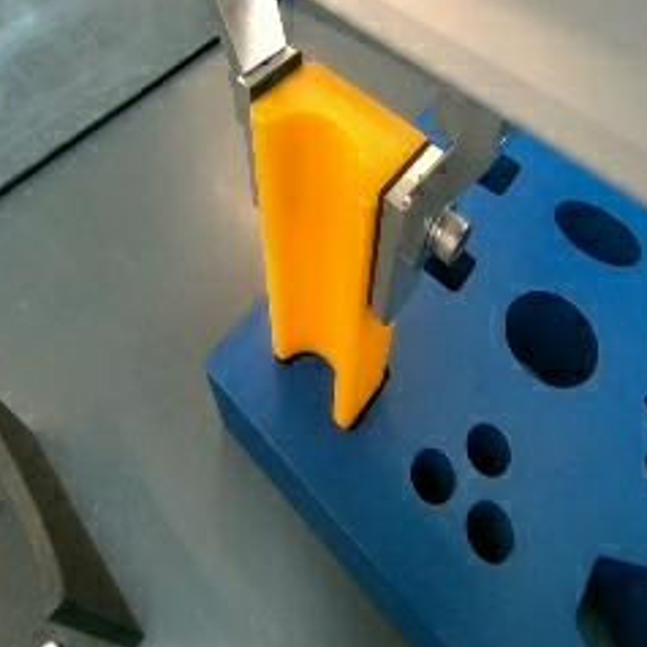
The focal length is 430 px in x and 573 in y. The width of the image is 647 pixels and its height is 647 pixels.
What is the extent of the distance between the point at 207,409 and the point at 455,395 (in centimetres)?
13.8

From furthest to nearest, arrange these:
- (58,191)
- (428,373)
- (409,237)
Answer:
(58,191)
(428,373)
(409,237)

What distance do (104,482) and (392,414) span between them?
0.521 ft

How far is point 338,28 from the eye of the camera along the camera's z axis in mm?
430

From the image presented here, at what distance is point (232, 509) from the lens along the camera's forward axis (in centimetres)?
21.9

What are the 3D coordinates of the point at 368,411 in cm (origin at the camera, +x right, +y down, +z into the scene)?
(2.0, 2.9, 18.9)

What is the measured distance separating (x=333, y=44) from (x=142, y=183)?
0.704 feet

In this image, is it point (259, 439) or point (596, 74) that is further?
point (259, 439)

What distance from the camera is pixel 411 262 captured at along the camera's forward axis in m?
0.115

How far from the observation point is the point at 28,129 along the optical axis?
0.339 m

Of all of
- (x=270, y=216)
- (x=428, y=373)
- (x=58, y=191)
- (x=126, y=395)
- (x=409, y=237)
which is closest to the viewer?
(x=409, y=237)

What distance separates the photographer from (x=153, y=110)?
0.375 m

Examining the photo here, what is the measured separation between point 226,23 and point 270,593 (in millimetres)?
181

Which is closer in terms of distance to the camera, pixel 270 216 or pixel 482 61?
pixel 482 61

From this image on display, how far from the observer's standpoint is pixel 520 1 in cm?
6.5

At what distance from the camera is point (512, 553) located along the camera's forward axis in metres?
0.163

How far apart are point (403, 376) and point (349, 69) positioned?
11.12 inches

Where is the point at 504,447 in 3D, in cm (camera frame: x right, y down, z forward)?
(7.8, 4.0, 18.5)

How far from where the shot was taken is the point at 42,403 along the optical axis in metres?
0.247

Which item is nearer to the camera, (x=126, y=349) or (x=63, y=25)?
(x=126, y=349)

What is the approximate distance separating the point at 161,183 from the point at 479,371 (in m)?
0.261

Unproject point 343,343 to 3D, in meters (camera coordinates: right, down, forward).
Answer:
(0.007, 0.005, 0.148)

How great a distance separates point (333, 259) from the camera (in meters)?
0.150
